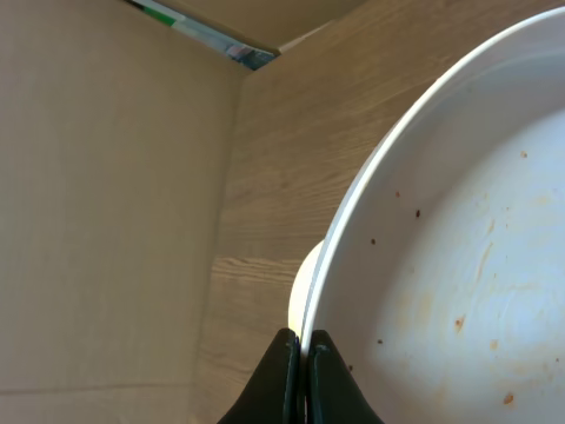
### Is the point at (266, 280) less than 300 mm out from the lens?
no

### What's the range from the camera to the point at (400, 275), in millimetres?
110 mm

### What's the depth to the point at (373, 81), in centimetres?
49.3 cm

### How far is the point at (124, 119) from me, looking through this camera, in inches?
26.7 in

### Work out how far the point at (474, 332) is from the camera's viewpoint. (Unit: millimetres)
122 mm

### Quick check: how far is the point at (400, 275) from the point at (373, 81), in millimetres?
434 mm

